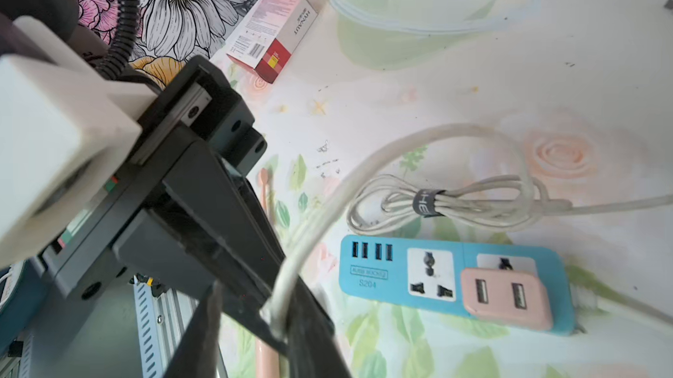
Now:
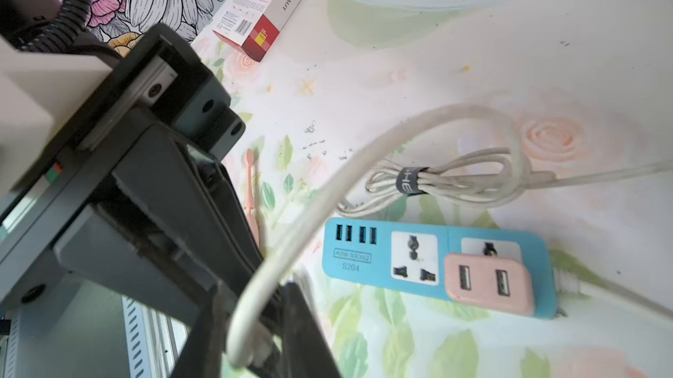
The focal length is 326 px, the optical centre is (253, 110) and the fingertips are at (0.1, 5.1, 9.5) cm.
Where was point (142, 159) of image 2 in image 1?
[188, 170]
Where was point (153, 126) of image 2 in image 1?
[195, 141]
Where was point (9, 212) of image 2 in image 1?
[71, 219]
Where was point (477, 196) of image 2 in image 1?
[494, 220]
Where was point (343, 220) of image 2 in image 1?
[358, 237]
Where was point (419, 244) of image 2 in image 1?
[435, 260]
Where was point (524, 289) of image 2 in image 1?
[541, 302]
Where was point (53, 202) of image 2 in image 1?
[111, 208]
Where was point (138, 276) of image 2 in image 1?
[184, 271]
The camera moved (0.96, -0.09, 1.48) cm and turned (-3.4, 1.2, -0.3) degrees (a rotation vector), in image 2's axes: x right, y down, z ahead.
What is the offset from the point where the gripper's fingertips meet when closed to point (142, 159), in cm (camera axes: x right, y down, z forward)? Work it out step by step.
Same point in image 1: (188, 170)
Lens distortion: small
Without the rotation = (188, 170) rotated by (3.4, -1.2, 0.3) degrees = (181, 150)
Disparity in x = 181 - 142 = 39 px
Pixels from centre = 181 - 253 = -72 px
Depth = (focal length × move right - pixels from centre × move ahead) / disparity = (326 × 0.96 - (-72) × 1.48) / 39 = (312.96 - (-106.56)) / 39 = 419.52 / 39 = 10.8 cm
Right of the camera = (x - centre x) × depth / focal length = (142 - 253) × 10.8 / 326 = -3.7 cm
Down from the camera = (y - centre y) × depth / focal length = (159 - 110) × 10.8 / 326 = 1.6 cm
From the fingertips = (right, down, depth) - fingertips = (-3.7, 1.6, 10.8) - (0.1, 5.1, 9.5) = (-3.8, -3.5, 1.3) cm
Between the fingers? no
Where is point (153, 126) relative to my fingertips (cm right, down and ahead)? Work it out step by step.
Same point in image 1: (195, 141)
Lens distortion: small
Without the rotation = (195, 141) rotated by (3.4, -1.2, 0.3) degrees = (188, 121)
Disparity in x = 188 - 153 = 35 px
Pixels from centre = 188 - 253 = -65 px
Depth = (focal length × move right - pixels from centre × move ahead) / disparity = (326 × 0.96 - (-65) × 1.48) / 35 = (312.96 - (-96.2)) / 35 = 409.16 / 35 = 11.7 cm
Right of the camera = (x - centre x) × depth / focal length = (153 - 253) × 11.7 / 326 = -3.6 cm
Down from the camera = (y - centre y) × depth / focal length = (126 - 110) × 11.7 / 326 = 0.6 cm
From the fingertips = (right, down, depth) - fingertips = (-3.6, 0.6, 11.7) - (0.1, 5.1, 9.5) = (-3.7, -4.5, 2.2) cm
Between the fingers? no
